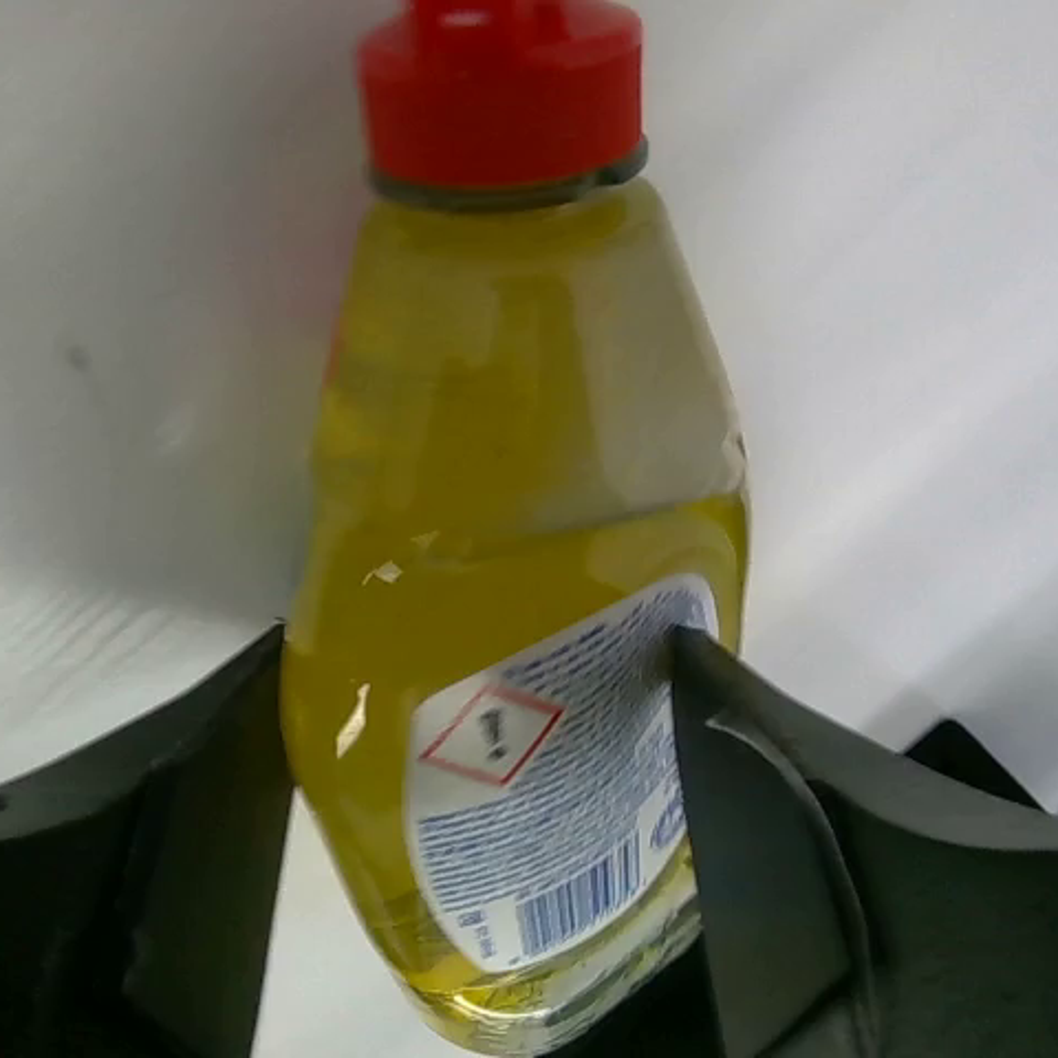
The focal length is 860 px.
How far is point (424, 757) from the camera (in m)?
0.119
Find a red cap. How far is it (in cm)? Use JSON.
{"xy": [499, 89], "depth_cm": 10.1}
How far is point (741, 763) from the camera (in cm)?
10.3
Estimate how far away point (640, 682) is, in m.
0.134
